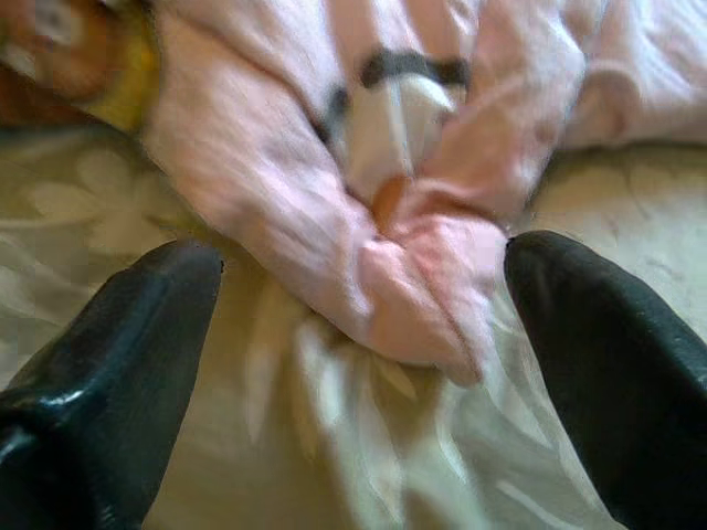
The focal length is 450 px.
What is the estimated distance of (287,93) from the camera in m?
0.131

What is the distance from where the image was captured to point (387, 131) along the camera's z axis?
14.5cm

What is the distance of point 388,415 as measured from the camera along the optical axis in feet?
0.482

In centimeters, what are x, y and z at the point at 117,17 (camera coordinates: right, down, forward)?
(-6.8, -7.3, 13.1)

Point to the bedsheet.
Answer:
(276, 441)

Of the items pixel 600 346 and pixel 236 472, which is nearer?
pixel 600 346

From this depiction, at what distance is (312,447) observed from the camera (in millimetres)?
142

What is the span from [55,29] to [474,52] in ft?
0.427

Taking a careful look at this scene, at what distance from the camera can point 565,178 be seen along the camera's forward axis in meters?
0.187

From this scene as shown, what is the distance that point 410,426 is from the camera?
0.485 ft

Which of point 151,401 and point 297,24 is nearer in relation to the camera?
point 151,401

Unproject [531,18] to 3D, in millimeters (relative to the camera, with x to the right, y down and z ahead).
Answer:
(64, -86, 154)

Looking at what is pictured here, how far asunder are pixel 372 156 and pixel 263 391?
0.085 metres

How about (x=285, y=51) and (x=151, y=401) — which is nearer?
(x=151, y=401)

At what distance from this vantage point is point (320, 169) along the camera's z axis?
0.139 metres

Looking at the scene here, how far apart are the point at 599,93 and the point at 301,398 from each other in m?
0.155

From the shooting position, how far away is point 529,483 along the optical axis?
0.147 meters
